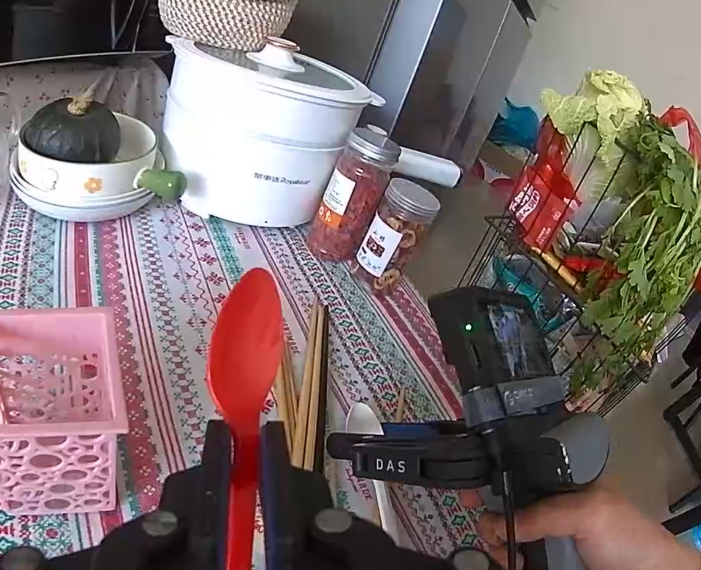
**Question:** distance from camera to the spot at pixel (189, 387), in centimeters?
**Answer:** 30.5 centimeters

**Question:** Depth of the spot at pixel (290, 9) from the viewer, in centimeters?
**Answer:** 45.5 centimeters

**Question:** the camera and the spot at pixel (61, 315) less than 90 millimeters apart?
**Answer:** nope

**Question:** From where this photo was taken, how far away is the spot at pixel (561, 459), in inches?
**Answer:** 6.8 inches

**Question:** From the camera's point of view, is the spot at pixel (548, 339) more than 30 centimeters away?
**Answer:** yep

